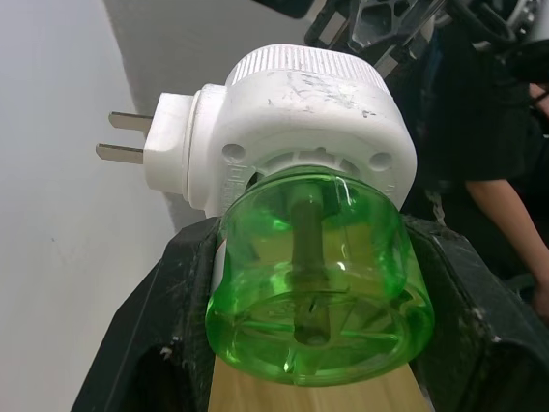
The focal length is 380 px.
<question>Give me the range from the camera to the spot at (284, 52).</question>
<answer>4.1 inches</answer>
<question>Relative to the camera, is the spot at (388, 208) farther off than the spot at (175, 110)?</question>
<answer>no</answer>
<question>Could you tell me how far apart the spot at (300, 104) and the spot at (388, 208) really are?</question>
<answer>1.2 inches</answer>
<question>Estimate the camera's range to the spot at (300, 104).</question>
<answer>3.4 inches</answer>
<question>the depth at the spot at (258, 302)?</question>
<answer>2.6 inches</answer>
